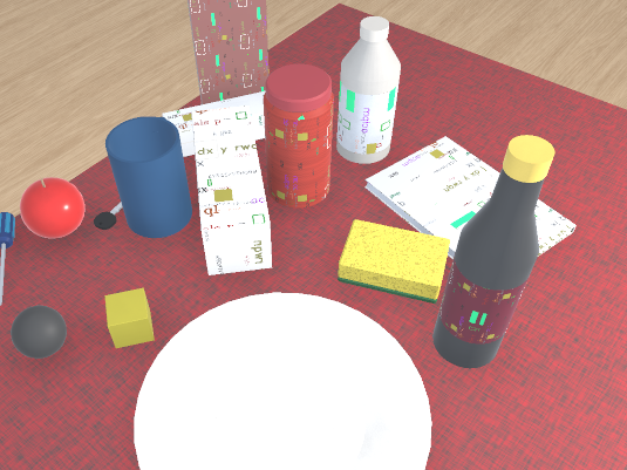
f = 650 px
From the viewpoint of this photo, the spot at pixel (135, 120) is 26.4 inches away.
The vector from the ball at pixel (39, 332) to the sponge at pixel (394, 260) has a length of 13.4 inches.
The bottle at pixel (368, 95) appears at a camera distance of 28.4 inches.
